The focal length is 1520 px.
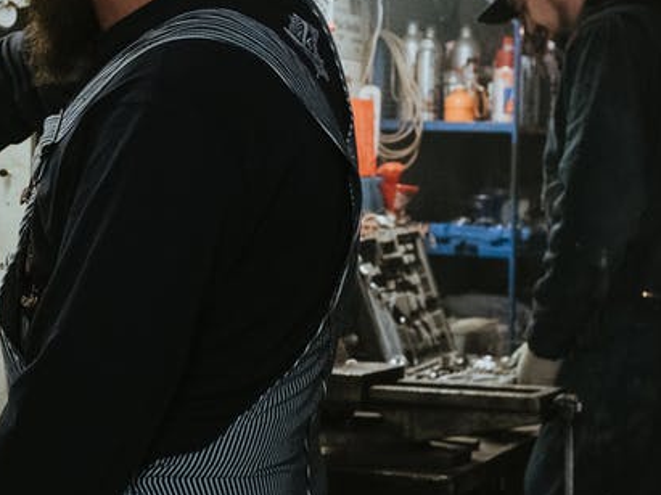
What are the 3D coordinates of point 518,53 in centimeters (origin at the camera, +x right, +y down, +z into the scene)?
(63, -66, 531)

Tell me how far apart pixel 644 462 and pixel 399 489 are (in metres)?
0.83

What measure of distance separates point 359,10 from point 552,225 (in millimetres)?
1985

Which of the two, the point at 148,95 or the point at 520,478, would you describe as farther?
the point at 520,478

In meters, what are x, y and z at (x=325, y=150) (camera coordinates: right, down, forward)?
(-0.01, -0.09, 1.43)

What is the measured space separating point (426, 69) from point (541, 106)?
46cm

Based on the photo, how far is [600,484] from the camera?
3486mm

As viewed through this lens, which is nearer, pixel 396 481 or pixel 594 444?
pixel 396 481

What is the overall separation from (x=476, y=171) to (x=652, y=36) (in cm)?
228

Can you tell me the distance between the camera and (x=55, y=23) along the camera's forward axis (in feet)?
4.91

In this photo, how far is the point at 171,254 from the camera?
1.27 meters

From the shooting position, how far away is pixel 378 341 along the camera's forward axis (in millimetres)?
4223

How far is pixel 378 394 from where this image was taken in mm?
3086

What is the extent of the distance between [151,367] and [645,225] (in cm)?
242

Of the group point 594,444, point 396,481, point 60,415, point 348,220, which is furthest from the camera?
point 594,444

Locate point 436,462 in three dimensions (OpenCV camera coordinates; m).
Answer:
(0.20, 0.42, 3.06)

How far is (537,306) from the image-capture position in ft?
11.5

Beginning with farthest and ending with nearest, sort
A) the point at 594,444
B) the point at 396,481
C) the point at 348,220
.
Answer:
the point at 594,444, the point at 396,481, the point at 348,220

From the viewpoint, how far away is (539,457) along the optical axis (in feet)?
11.1

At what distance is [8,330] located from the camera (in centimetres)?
149

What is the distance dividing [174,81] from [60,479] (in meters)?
0.35

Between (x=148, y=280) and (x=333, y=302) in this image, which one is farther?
(x=333, y=302)

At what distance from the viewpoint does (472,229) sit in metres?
5.39
